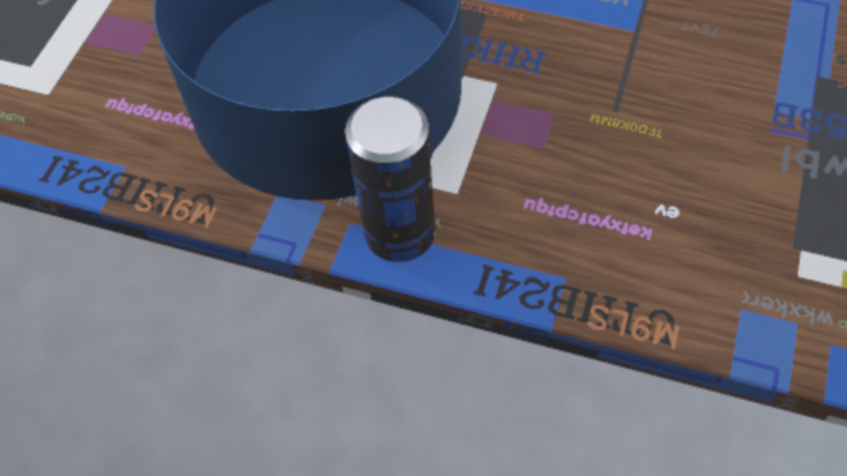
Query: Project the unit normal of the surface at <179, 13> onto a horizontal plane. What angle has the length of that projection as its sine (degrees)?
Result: 90°
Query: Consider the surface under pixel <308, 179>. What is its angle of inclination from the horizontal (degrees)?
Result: 90°
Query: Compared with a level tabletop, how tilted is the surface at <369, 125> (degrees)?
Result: 0°
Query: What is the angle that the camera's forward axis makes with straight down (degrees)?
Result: 31°
